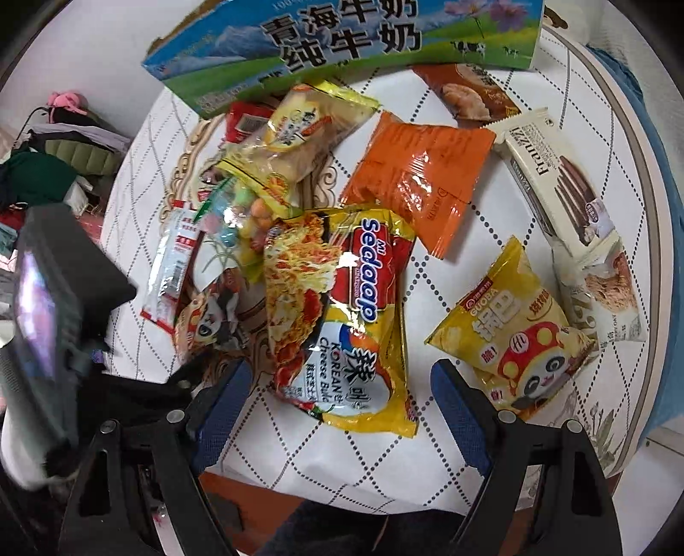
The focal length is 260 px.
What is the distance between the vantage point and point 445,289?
5.83 inches

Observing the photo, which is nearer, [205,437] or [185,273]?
[205,437]

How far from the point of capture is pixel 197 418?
2.63 inches

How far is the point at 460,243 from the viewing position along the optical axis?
146mm

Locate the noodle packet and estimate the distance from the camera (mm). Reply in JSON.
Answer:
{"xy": [342, 308], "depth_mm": 152}

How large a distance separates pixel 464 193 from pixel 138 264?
0.324 metres

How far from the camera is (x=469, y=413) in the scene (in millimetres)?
67

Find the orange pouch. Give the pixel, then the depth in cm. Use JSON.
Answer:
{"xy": [414, 175], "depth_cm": 15.1}

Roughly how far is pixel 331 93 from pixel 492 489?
0.256 m

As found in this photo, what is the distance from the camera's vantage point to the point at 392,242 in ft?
0.509

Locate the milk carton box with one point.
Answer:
(342, 46)

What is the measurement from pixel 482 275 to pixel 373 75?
0.193 m

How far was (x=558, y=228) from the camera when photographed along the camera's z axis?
0.120 m

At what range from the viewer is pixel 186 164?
225 mm

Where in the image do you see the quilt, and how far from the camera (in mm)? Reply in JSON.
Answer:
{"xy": [491, 252], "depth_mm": 140}

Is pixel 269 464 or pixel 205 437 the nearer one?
pixel 205 437

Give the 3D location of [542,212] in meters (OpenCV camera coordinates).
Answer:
(0.128, -0.050, 0.127)

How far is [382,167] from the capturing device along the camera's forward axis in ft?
0.520

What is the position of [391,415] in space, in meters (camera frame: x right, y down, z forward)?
(0.032, 0.078, 0.150)

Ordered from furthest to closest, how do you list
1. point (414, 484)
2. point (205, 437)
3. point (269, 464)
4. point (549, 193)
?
point (269, 464), point (414, 484), point (549, 193), point (205, 437)
